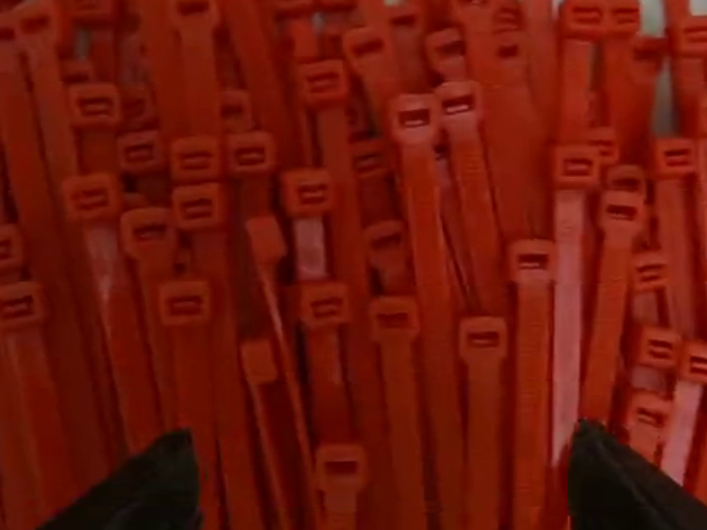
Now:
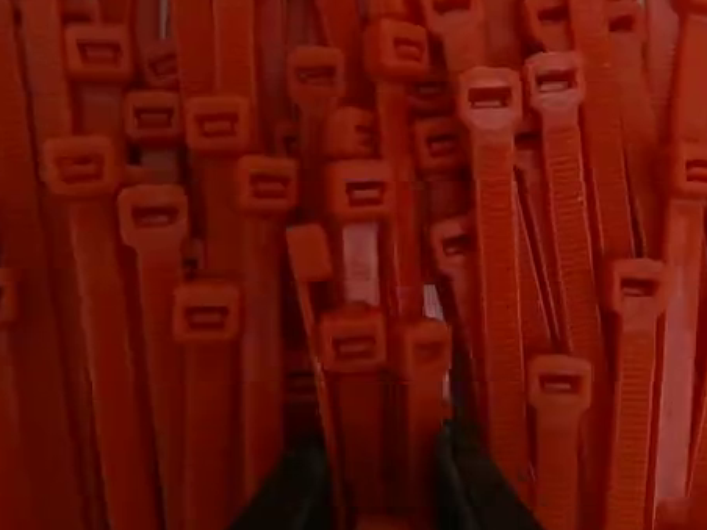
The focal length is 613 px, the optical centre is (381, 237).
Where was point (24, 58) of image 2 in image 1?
[36, 115]
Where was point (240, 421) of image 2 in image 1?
[225, 385]
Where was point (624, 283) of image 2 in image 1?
[521, 259]
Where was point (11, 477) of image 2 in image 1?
[53, 439]
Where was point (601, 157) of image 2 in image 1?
[498, 160]
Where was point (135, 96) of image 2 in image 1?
[125, 136]
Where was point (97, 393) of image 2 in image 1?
[114, 370]
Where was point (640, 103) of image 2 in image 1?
[528, 115]
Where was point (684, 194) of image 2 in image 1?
[564, 186]
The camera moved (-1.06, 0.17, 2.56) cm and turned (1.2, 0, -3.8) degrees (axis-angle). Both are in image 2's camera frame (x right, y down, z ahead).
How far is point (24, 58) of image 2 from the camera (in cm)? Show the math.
Same point in image 1: (36, 115)
Lens distortion: small
Corrected for the turn = (36, 115) rotated by (-1.2, 0, 3.8) degrees = (46, 106)
Disparity in y = 106 - 58 = 48 px
Pixels from centre = 106 - 237 = -131 px
Depth = (focal length · move down - pixels from centre · move ahead) / disparity = (613 · 0.17 - (-131) · 2.56) / 48 = (104.21 - (-335.36)) / 48 = 439.57 / 48 = 9.2 cm
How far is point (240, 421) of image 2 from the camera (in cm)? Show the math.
Same point in image 1: (225, 385)
Lens distortion: small
Corrected for the turn = (225, 385) rotated by (-1.2, 0, 3.8) degrees = (214, 388)
Disparity in y = 388 - 421 = -33 px
Pixels from centre = 388 - 237 = 151 px
Depth = (focal length · move down - pixels from centre · move ahead) / disparity = (613 · 0.17 - 151 · 2.56) / (-33) = (104.21 - 386.56) / (-33) = -282.35 / (-33) = 8.6 cm
